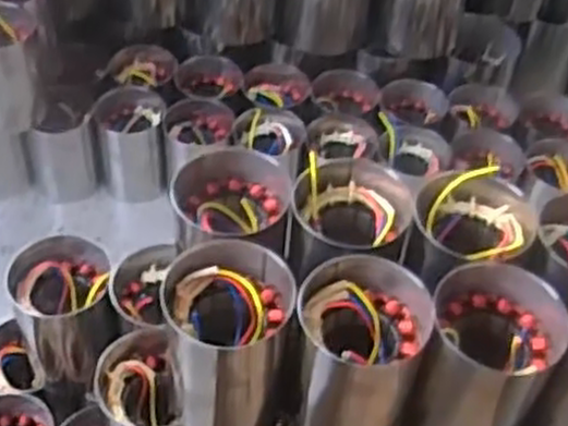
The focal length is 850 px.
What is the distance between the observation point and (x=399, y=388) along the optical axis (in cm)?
61.4

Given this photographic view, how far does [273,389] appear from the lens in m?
0.640

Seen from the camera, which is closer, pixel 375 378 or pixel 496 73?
pixel 375 378

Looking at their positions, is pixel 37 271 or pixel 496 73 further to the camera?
pixel 496 73

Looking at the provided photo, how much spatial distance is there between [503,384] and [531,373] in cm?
2.4

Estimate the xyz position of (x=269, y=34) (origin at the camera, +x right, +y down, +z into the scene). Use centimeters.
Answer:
(-1.9, -24.1, 113.8)

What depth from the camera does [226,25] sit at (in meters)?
1.111

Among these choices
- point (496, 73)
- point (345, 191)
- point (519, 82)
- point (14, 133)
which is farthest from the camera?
point (519, 82)

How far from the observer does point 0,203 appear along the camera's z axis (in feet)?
3.640

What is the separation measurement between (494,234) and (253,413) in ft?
0.769

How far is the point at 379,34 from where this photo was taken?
3.645 feet

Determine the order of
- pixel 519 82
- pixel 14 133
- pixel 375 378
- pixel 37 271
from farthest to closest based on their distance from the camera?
pixel 519 82 → pixel 14 133 → pixel 37 271 → pixel 375 378

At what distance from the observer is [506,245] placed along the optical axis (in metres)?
0.653

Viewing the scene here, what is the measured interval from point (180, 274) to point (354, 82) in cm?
60.6

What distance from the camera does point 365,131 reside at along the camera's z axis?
3.538 ft

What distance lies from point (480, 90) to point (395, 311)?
1.944 feet

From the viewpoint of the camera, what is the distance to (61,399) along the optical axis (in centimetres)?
80.9

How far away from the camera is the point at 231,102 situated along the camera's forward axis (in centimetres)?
111.4

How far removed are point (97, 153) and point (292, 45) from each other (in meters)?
0.296

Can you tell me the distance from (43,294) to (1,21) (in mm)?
371

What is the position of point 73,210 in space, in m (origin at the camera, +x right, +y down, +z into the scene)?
(-0.276, -0.003, 1.110)

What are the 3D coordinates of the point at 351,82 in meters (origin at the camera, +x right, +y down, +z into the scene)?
(0.091, -0.177, 1.144)
